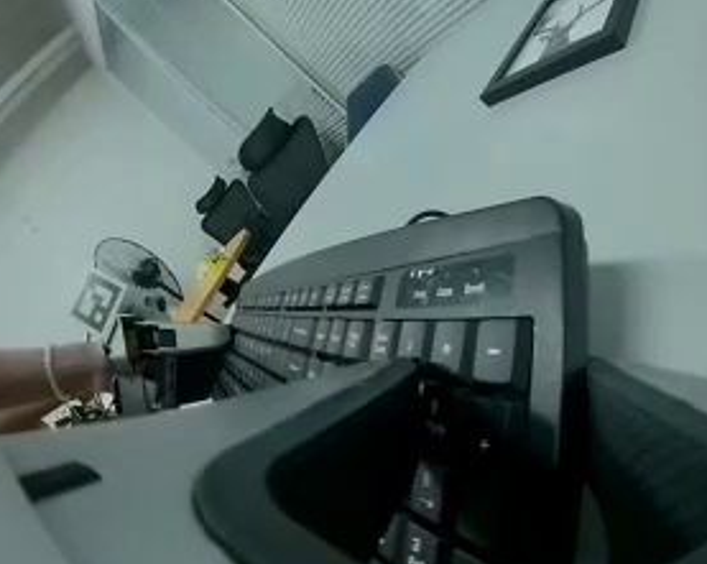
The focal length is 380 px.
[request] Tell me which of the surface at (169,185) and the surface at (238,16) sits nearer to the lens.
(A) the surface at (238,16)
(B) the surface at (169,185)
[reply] (A)
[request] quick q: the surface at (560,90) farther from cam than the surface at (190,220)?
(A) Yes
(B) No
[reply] (B)
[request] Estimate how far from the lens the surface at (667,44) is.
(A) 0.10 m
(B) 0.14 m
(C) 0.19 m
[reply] (B)
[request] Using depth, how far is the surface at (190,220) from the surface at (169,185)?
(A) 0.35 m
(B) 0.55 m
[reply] (A)
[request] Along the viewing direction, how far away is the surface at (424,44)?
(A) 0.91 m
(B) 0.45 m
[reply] (A)
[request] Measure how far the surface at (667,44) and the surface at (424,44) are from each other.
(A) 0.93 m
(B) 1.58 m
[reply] (A)
